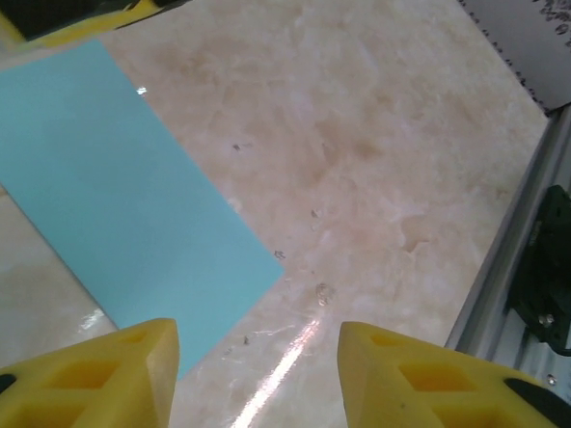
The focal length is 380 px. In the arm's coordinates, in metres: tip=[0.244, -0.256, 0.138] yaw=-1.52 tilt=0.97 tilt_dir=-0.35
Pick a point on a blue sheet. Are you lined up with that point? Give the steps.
Blue sheet: pixel (60, 124)
Spot straight below the gripper: (140, 349)
Gap right in the picture ≈ -0.060 m
Gap up in the picture ≈ 0.117 m
Picture right, in the arm's axes = (cos(yaw), sin(yaw)) = (cos(-1.52), sin(-1.52)) = (0.051, -0.999)
Picture up, in the arm's axes = (-sin(yaw), cos(yaw)) = (0.999, 0.051)
Move = gap right × picture right + gap up × picture up = -0.060 × (0.051, -0.999) + 0.117 × (0.999, 0.051) = (0.114, 0.066) m
Target = tip + move = (0.244, -0.256) + (0.114, 0.066) = (0.358, -0.190) m
Distance to move = √(0.114² + 0.066²) = 0.132 m
Lined up (within 0.02 m)? 0.132 ≥ 0.02, so no
